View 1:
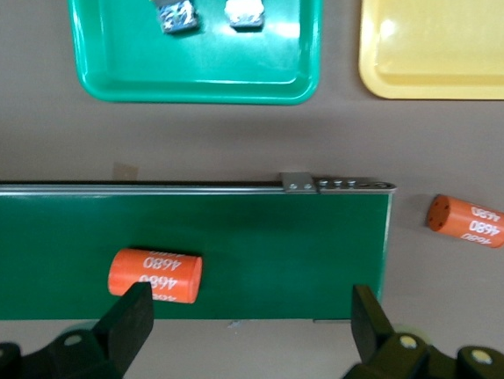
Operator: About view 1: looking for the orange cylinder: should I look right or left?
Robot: Left
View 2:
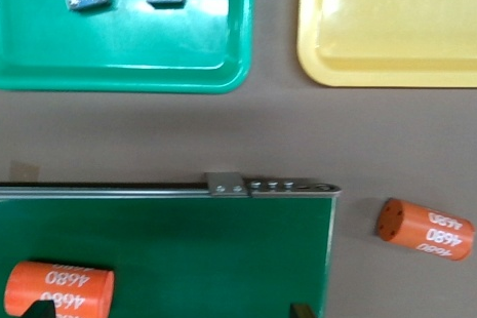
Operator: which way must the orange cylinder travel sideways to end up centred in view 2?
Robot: Right
